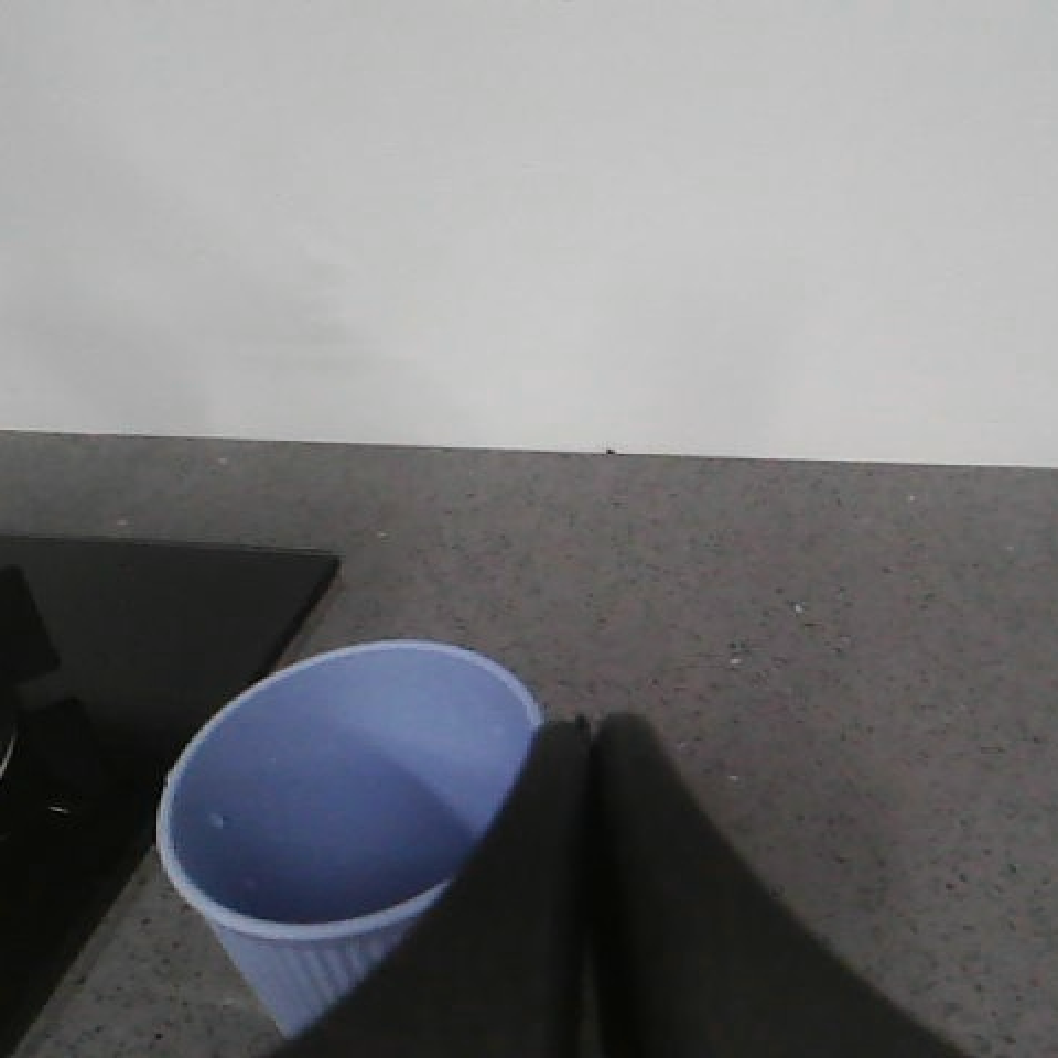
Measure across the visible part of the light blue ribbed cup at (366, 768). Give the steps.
Real size ≈ 8.2 cm
Opposite edges: (210, 925), (480, 656)
Size in the image = √((480 − 210)² + (925 − 656)²) = 381 px
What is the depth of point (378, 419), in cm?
55.9
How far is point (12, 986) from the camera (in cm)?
31.4
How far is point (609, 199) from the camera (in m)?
0.47
